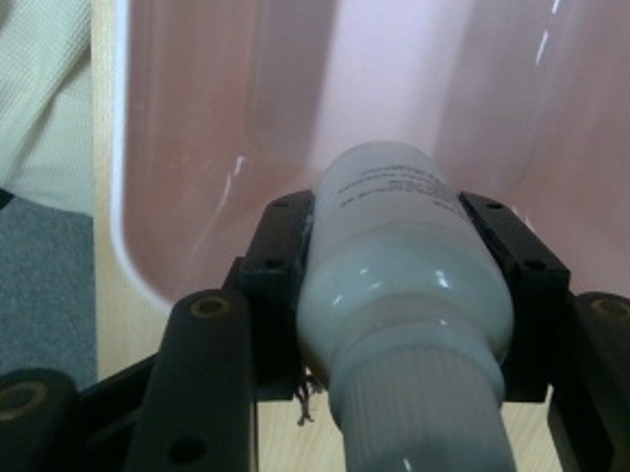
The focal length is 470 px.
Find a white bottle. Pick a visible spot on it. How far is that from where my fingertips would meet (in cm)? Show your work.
Where the fingertips would meet: at (373, 238), depth ≈ 11.2 cm
White bottle: at (405, 305), depth ≈ 6.6 cm
Forward = object depth - fingertip depth = 6.6 - 11.2 = -4.6 cm
Right of the fingertips ≈ 0.1 cm
Down from the fingertips ≈ 0.7 cm
Total distance = sqrt(forward^2 + right^2 + down^2) = sqrt((-4.6)^2 + 0.1^2 + 0.7^2) = 4.7 cm
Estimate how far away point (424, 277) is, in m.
0.069
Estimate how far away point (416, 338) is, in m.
0.061
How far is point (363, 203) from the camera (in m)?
0.082
